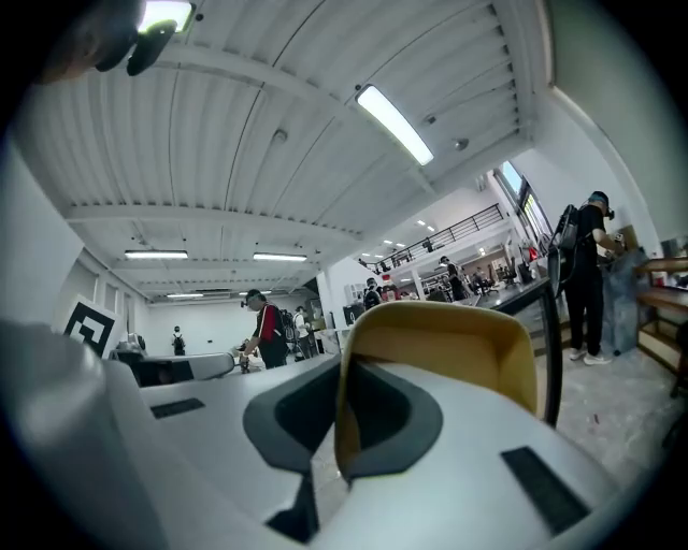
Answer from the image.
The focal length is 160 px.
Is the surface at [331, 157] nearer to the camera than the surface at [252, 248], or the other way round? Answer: The surface at [331, 157]
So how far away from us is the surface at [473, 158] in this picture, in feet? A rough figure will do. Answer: 6 ft
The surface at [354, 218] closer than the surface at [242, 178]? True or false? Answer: False
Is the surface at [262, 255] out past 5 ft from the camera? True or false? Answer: True
